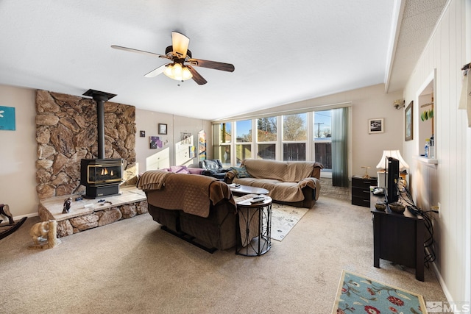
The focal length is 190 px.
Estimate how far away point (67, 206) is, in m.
2.931
